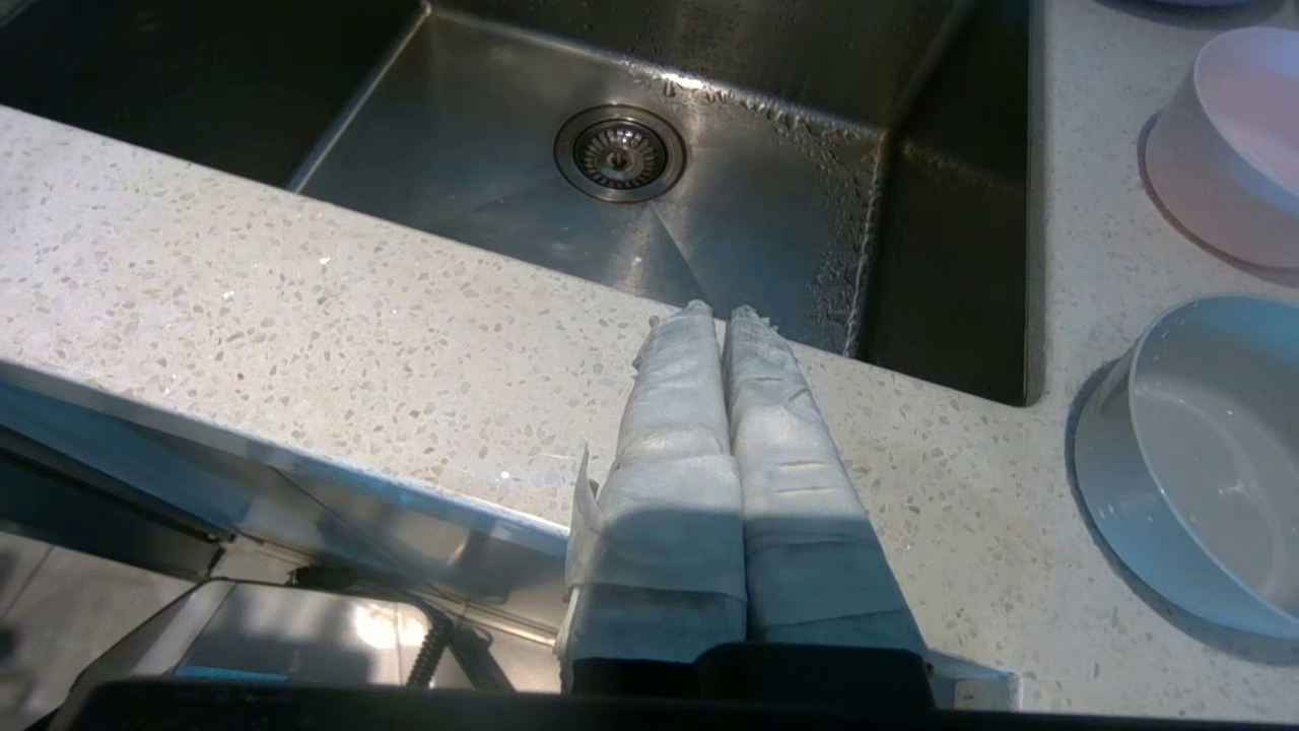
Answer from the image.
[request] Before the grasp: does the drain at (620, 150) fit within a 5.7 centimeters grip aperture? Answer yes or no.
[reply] no
